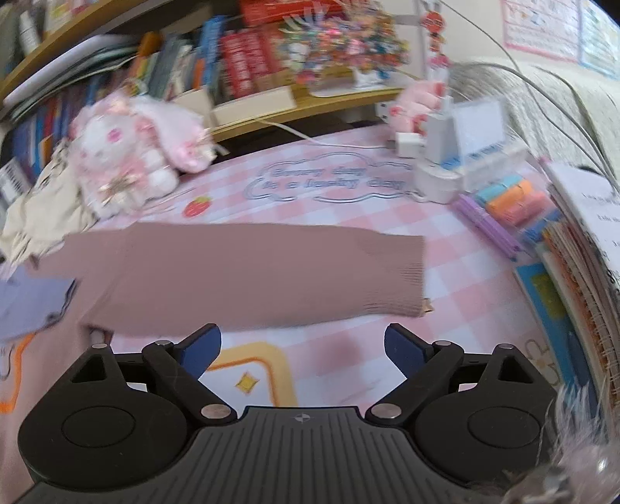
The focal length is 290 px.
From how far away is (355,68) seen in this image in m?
0.38

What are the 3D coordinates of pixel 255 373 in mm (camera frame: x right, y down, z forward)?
(-29, 72, 173)

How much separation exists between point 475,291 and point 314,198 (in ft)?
0.58

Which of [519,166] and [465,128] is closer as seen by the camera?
[465,128]

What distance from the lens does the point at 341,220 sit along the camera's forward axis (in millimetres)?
257

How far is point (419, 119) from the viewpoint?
301 millimetres

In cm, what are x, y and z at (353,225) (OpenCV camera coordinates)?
(4.6, -3.0, 24.9)

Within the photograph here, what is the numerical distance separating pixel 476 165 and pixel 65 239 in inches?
21.18

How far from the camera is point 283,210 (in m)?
0.28

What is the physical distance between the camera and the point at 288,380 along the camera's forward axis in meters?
0.17

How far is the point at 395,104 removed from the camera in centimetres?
31.9

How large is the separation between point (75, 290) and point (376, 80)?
51.8cm

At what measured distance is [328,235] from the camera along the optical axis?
0.777 ft

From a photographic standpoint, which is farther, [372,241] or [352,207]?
[352,207]

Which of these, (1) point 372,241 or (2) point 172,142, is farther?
(2) point 172,142

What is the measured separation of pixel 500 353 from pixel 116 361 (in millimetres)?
121

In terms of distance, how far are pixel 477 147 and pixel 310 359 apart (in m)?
0.23

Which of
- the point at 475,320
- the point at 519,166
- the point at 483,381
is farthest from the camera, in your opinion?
the point at 519,166

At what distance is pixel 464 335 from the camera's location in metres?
0.16

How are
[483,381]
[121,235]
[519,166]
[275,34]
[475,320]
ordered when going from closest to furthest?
[483,381] < [475,320] < [519,166] < [121,235] < [275,34]

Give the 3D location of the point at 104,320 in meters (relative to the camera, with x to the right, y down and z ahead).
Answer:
(-0.178, 0.055, 0.214)

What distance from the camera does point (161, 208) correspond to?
13.60 inches

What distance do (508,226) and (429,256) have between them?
7.8 centimetres
